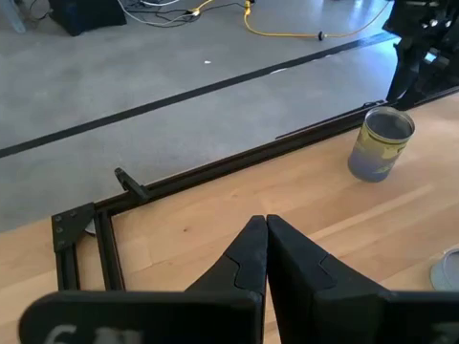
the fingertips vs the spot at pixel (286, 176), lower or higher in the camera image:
lower
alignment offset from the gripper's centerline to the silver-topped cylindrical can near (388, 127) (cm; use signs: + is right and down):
[21, 3]
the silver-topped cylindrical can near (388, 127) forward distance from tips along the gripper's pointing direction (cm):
35
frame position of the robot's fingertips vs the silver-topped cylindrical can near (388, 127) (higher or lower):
lower
